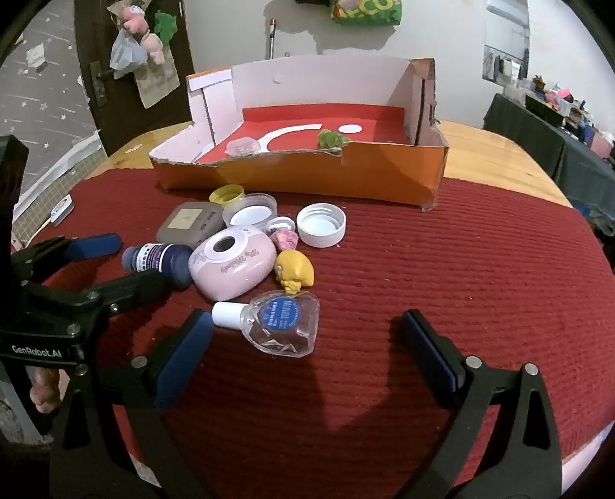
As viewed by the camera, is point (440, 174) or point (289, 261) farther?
point (440, 174)

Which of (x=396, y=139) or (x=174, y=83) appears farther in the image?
(x=174, y=83)

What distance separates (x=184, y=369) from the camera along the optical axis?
75 mm

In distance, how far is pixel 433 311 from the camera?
4.45 inches

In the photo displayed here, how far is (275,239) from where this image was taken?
14.2 centimetres

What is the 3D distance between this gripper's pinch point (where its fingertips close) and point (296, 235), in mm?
45

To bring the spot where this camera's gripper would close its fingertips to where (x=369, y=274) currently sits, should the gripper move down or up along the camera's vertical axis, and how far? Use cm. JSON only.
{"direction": "up", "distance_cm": 1.9}

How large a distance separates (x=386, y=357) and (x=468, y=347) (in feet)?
0.156

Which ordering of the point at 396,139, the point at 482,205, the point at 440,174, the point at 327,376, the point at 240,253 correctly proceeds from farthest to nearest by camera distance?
the point at 396,139, the point at 482,205, the point at 440,174, the point at 240,253, the point at 327,376

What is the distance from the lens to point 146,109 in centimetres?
94.7

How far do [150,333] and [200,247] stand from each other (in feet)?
0.212

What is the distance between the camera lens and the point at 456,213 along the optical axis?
165mm

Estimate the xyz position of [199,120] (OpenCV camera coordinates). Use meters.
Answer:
(-0.142, -0.167, 0.265)

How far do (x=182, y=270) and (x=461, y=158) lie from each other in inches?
12.79

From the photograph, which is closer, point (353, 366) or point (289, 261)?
point (353, 366)

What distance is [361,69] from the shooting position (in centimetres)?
25.9

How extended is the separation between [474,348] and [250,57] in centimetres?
156.4

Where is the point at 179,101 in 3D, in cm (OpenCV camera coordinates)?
(-81.2, -92.2, 116.3)

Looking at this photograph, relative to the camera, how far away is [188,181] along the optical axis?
20.5 cm

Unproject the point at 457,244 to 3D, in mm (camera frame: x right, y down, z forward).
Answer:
(108, 0, 144)

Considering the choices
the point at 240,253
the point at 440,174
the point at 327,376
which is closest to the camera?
the point at 327,376

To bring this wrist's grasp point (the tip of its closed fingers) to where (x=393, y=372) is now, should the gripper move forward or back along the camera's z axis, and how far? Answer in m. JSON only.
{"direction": "back", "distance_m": 0.035}

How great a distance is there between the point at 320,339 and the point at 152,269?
103 mm

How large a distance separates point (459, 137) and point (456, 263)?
296mm

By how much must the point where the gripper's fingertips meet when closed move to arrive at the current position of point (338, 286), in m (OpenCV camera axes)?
(0.017, -0.013, 0.003)

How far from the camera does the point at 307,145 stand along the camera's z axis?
0.872 ft

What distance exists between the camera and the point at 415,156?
13.6 centimetres
